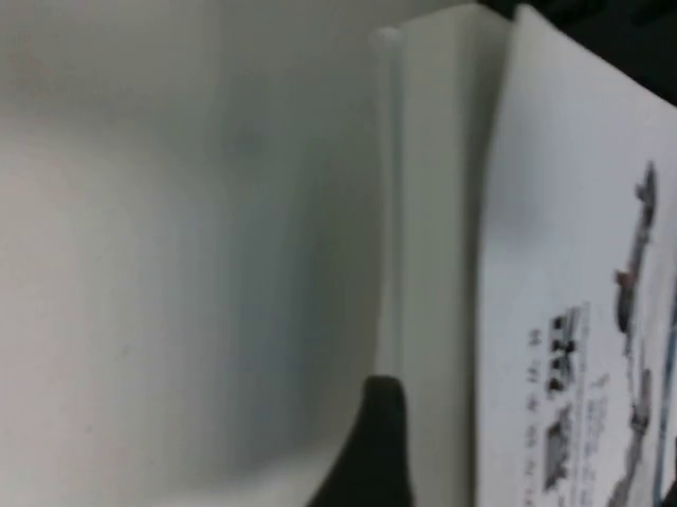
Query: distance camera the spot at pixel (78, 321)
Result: 17.7cm
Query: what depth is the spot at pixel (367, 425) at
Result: 9.2cm
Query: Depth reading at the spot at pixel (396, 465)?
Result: 8.2cm
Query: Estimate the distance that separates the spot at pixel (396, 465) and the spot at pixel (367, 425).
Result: 1.1cm
